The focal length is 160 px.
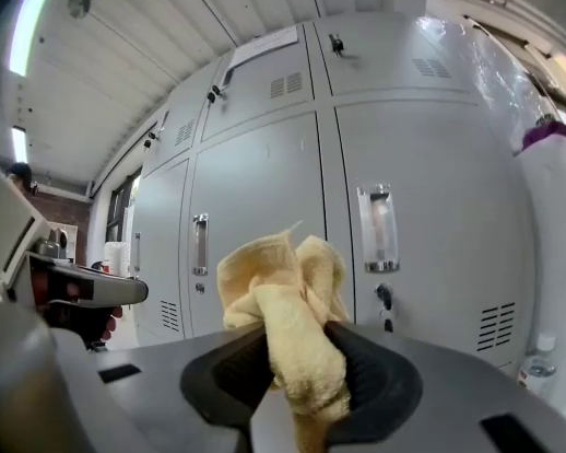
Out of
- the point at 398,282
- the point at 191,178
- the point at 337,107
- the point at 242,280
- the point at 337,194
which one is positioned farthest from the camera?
the point at 191,178

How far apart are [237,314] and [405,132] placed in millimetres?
288

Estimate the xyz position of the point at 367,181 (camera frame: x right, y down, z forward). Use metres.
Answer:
(0.106, -0.059, 0.190)

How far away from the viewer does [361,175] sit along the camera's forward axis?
0.195 metres

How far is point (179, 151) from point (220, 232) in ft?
0.912

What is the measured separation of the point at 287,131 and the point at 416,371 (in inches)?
11.86

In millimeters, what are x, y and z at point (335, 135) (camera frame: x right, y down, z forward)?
(74, -135, 218)

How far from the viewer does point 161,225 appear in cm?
35.4

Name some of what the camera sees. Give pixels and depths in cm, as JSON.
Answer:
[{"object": "crumpled pale-yellow terry cloth", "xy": [285, 308], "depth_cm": 8.2}]

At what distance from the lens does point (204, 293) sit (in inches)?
10.48

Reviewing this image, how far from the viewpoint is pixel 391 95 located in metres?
0.192

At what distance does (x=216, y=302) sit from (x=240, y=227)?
0.431 ft

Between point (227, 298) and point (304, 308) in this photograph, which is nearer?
point (304, 308)

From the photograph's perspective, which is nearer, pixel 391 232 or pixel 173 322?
pixel 391 232

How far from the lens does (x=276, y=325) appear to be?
0.078 m

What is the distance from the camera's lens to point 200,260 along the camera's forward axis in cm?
28.1

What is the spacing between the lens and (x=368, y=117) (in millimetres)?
202

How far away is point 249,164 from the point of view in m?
0.270
